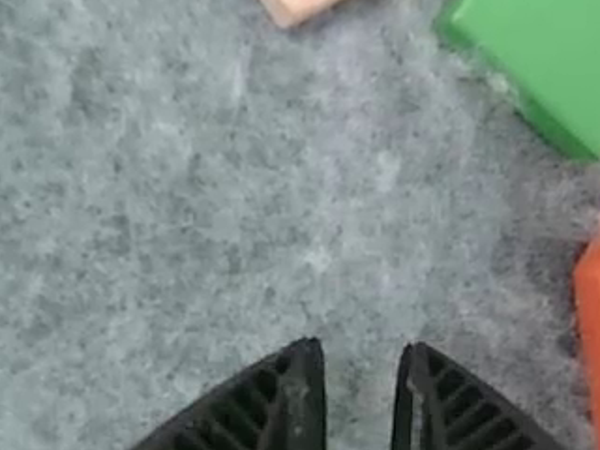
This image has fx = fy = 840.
How far does the green square seen at (578, 10) lie from the point of view of this shot in centimeters? Return JSON. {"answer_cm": 13.0}
i need the depth for the point at (261, 47)
[centimeters] Return JSON. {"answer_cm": 12.6}
Between the green square seen at (578, 10) and the point at (342, 308), what's the distance in centimeters? Return JSON. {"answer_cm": 6.0}
